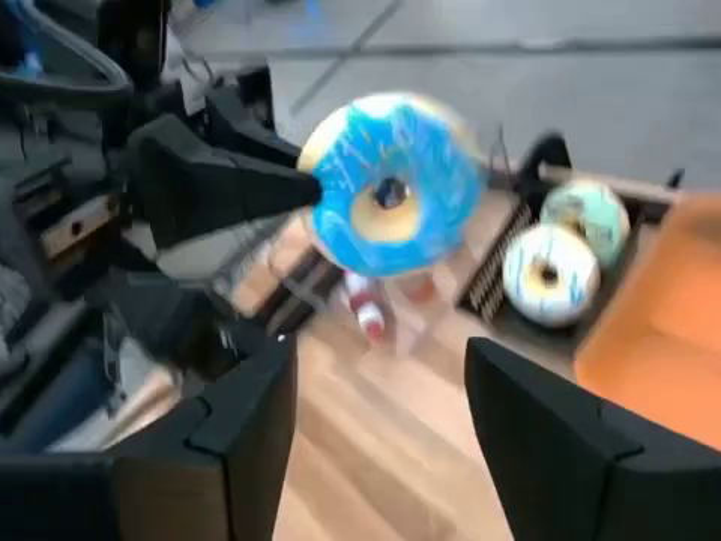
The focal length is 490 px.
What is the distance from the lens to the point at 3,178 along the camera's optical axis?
0.163 metres

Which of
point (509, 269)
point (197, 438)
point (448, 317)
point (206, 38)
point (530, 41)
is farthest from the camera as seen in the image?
point (206, 38)

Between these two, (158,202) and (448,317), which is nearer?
(158,202)

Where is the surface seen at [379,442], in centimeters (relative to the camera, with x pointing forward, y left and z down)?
(46.5, -1.7, 16.4)

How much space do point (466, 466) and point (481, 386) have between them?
13.96 inches

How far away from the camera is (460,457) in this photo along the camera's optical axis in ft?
1.379

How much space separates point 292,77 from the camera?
3.474 metres

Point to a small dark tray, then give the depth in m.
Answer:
(494, 278), 0.466 m

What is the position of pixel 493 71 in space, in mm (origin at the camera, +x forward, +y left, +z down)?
(2322, -621, -933)

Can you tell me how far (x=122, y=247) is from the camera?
22.0cm

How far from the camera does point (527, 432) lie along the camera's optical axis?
0.258 ft

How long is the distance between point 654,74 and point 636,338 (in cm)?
180.4

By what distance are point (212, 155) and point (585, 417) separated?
0.185 metres

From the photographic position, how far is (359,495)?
0.442 metres

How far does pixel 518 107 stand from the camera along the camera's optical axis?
6.781 feet

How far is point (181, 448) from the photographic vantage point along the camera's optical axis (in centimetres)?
5.9

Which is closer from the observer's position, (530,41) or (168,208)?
(168,208)

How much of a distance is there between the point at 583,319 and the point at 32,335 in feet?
2.805
